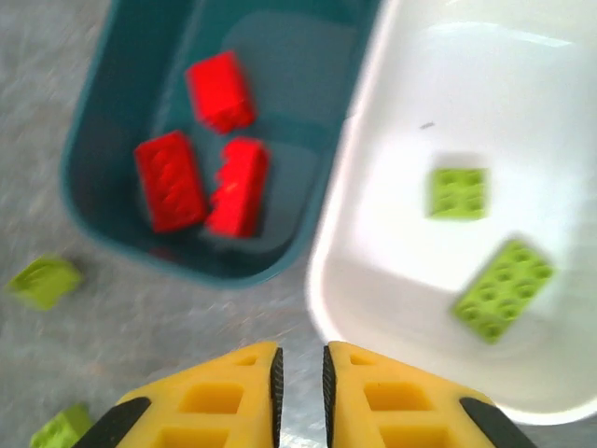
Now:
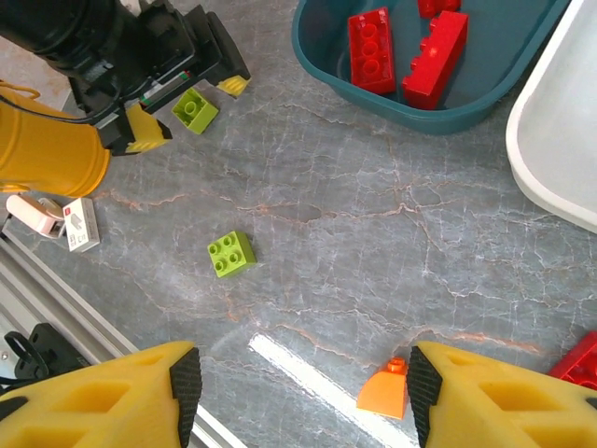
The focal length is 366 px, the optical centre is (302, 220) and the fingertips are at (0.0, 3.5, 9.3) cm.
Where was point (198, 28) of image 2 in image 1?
out of view
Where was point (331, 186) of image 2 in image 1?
[164, 332]
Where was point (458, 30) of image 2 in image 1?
[251, 160]
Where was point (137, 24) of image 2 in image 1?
out of view
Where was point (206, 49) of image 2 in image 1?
out of view
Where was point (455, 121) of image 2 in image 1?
[264, 281]
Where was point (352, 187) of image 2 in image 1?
[186, 330]
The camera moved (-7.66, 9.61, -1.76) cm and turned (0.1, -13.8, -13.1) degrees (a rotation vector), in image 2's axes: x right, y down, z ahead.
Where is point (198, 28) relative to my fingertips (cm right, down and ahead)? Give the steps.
Same point in image 1: out of view, so can't triangulate
Estimated depth ~ 26.7 cm
Right of the camera ~ -7.7 cm
Down from the camera ~ -14.2 cm
Offset = (right, down, depth) - fingertips = (-7.7, -14.2, 26.7) - (0.0, 3.5, 9.3) = (-7.7, -17.7, 17.4) cm
Is that point where the fingertips would close? no
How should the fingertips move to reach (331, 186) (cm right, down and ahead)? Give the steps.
Same point in image 1: (164, 332)
Lens distortion: small
Without the rotation = (164, 332) rotated by (-0.1, 13.8, 13.1) degrees = (237, 303)
Shift in y = 303 - 186 = 117 px
Pixels from centre = 303 - 220 = 83 px
Depth = (focal length * move down - pixels from centre * move ahead) / shift = (366 * 9.61 - 83 * (-1.76)) / 117 = (3517.26 - (-146.08)) / 117 = 3663.34 / 117 = 31.3 cm
Right of the camera = (x - centre x) * depth / focal length = (331 - 302) * 31.3 / 366 = 2.5 cm
Down from the camera = (y - centre y) * depth / focal length = (186 - 220) * 31.3 / 366 = -2.9 cm
Offset = (right, down, depth) - fingertips = (2.5, -2.9, 31.3) - (0.0, 3.5, 9.3) = (2.5, -6.4, 22.0) cm
Is that point where the fingertips would close? no
